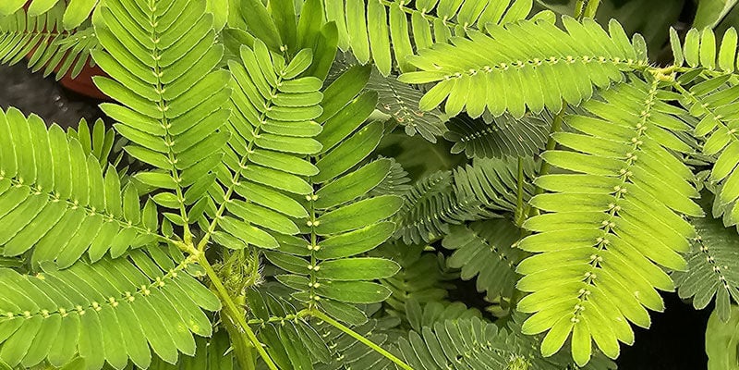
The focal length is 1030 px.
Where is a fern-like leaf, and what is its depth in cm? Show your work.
Position in the image: (609, 223)
Endpoints: (575, 362), (650, 81)
Size in the image = √((650 - 575)² + (362 - 81)²) = 291 px
Real size ≈ 4.2 cm
Distance = focal length · real size / size in the image = 1030 · 4.2 / 291 = 14.9 cm
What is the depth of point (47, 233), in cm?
13.8
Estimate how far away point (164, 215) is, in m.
0.144
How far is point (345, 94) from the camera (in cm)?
15.0
